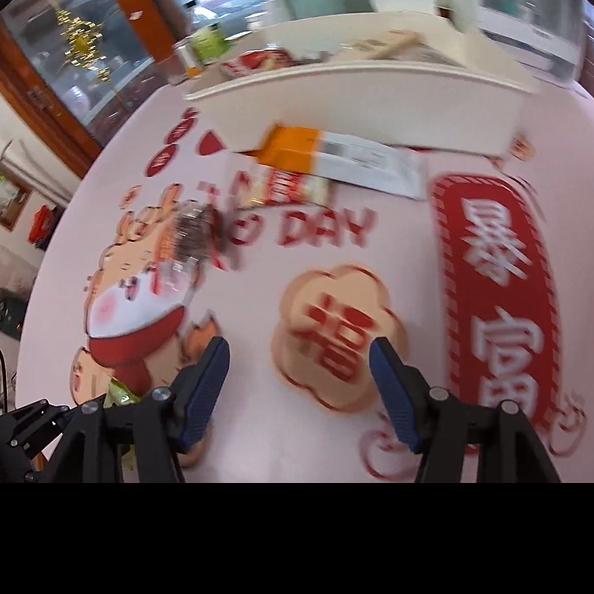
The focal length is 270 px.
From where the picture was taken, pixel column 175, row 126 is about 37.7 centimeters away.
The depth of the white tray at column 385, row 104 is 18.1 centimeters.
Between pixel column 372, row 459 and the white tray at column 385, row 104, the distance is 24.3 centimeters.
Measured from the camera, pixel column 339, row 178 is 19.3 centimeters away.
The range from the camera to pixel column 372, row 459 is 10.6 centimeters.
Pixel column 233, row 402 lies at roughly 14.4 centimeters from the camera.
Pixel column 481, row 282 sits 14.1 centimeters from the camera.
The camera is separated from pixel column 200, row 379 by 7.9 centimeters.
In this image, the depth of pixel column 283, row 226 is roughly 20.4 centimeters.
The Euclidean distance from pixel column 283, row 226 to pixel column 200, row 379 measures 14.1 centimeters.
